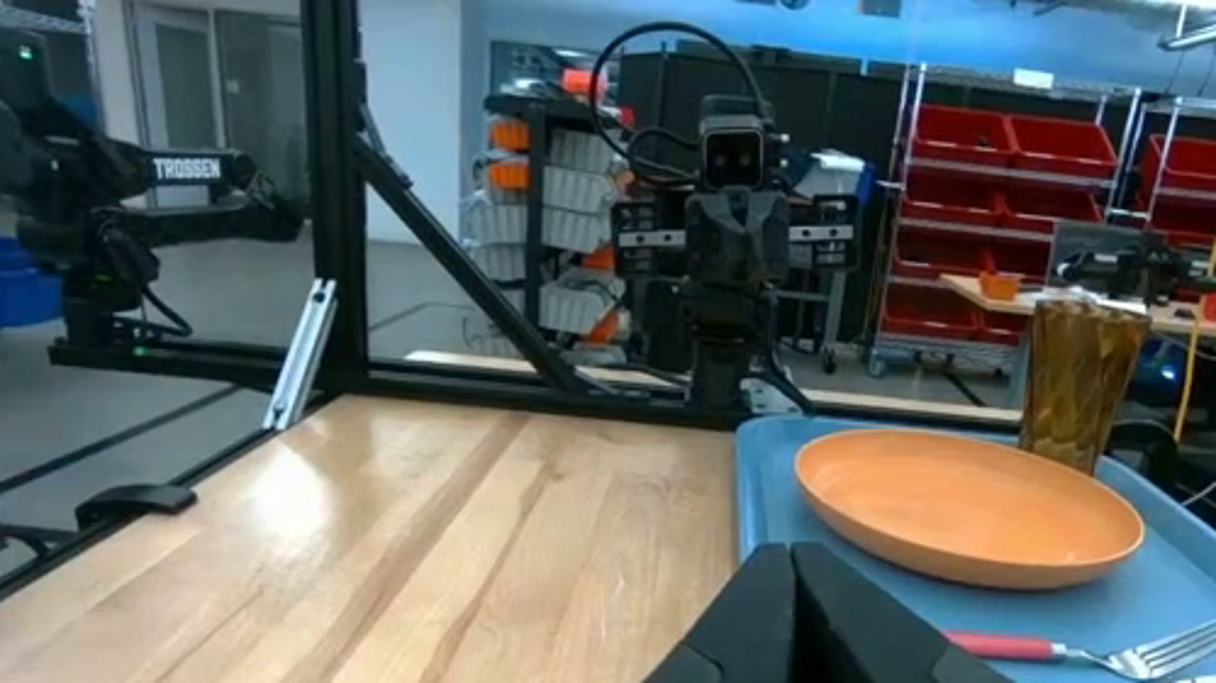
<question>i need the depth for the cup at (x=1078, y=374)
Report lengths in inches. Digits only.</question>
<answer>25.0</answer>
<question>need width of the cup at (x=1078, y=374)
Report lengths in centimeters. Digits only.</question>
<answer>7.7</answer>
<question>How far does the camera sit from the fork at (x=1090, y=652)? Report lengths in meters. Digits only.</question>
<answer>0.446</answer>
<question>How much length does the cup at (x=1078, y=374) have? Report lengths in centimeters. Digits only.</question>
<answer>12.9</answer>
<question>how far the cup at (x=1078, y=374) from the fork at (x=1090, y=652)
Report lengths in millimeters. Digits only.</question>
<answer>269</answer>
